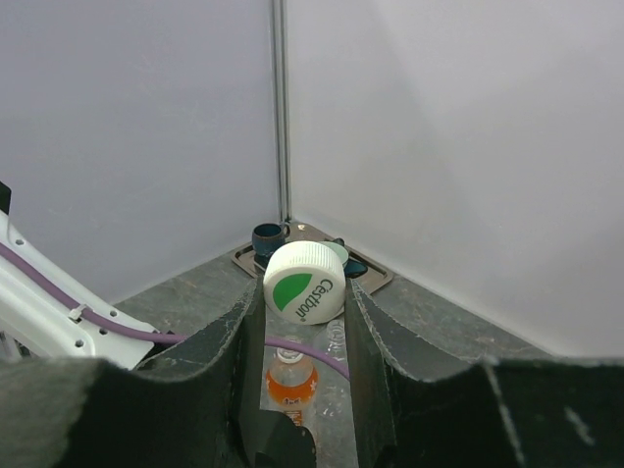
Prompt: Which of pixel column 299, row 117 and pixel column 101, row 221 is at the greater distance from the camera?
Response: pixel column 299, row 117

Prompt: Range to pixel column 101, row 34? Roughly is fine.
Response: 27 in

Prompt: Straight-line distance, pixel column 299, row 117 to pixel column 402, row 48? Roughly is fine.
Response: 14 in

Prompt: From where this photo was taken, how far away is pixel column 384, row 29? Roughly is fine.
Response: 30 in

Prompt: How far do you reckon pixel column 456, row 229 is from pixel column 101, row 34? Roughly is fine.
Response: 31 in

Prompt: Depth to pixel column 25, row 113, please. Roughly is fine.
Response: 26 in

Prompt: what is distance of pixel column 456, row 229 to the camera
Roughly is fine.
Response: 31 in

